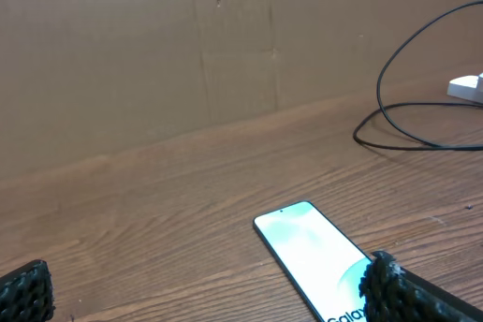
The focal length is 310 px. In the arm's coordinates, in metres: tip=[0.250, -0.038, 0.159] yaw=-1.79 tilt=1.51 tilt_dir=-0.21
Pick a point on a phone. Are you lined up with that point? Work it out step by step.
Phone: at (322, 261)
Spot straight below the gripper: below the picture
Error right in the picture ≈ 0.094 m
Error up in the picture ≈ 0.143 m
Picture right, in the arm's axes = (cos(yaw), sin(yaw)) = (cos(-1.79), sin(-1.79)) = (-0.217, -0.976)
Picture up, in the arm's axes = (-sin(yaw), cos(yaw)) = (0.976, -0.217)
Move = error right * picture right + error up * picture up = 0.094 * (-0.217, -0.976) + 0.143 * (0.976, -0.217) = (0.119, -0.123) m
New position = tip + move = (0.250, -0.038) + (0.119, -0.123) = (0.369, -0.161) m
Distance to move = sqrt(0.119^2 + (-0.123)^2) = 0.171 m
Lined up (within 0.02 m)? 0.171 >= 0.02, so no
